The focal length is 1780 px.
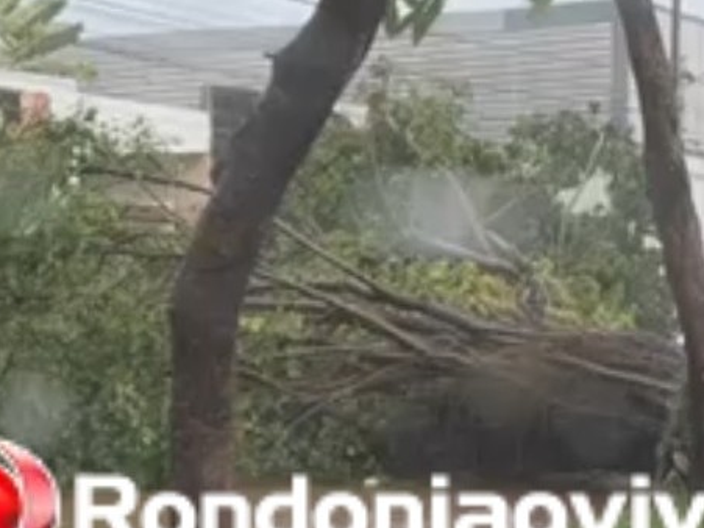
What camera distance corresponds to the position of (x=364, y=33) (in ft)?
19.4

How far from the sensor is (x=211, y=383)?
610 cm

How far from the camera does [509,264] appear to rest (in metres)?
14.5

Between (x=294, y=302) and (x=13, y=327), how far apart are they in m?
2.32

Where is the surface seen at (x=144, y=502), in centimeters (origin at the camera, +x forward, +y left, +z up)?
(1247, 146, -168)

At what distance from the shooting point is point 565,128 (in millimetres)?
17734

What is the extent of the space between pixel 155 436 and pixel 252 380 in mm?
815

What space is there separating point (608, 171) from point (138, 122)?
5.04 meters

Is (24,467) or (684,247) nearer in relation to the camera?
(24,467)

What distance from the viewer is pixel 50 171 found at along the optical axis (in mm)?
12883

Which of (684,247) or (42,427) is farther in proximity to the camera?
(42,427)

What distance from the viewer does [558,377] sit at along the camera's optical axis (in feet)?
42.2

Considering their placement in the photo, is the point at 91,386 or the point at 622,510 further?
the point at 91,386

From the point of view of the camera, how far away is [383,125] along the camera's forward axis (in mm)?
15761

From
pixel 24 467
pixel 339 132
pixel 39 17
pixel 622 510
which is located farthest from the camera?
pixel 39 17

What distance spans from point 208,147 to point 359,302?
1244cm

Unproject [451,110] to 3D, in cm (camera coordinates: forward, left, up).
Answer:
(1641, -92, 141)

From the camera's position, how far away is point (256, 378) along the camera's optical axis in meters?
12.9

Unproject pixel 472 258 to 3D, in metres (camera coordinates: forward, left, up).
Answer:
(14.38, -0.97, 0.04)

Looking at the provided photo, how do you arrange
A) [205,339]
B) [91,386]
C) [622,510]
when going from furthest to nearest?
1. [91,386]
2. [622,510]
3. [205,339]

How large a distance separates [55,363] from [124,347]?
21.3 inches

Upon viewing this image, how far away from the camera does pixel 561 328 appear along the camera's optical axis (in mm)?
12778

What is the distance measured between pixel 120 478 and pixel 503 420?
9.70ft
